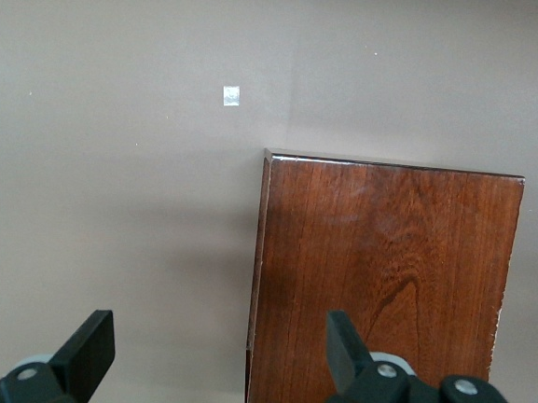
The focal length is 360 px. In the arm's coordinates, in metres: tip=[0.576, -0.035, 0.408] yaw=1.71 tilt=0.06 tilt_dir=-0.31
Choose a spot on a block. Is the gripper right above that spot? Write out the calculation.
Block: pixel (402, 246)
Going straight down, the gripper lands at: (243, 184)
Gap right in the image ≈ 0.168 m
Gap up in the image ≈ -0.036 m
Image right, in the arm's axes = (cos(yaw), sin(yaw)) = (cos(1.71), sin(1.71)) = (-0.139, 0.990)
Image up, in the arm's axes = (-sin(yaw), cos(yaw)) = (-0.990, -0.139)
Move = gap right × image right + gap up × image up = 0.168 × (-0.139, 0.990) + (-0.036) × (-0.990, -0.139) = (0.012, 0.171) m
Goal = tip + move = (0.576, -0.035) + (0.012, 0.171) = (0.588, 0.136) m
Distance to move = √(0.012² + 0.171²) = 0.171 m
Lined up (within 0.02 m)? 0.171 ≥ 0.02, so no
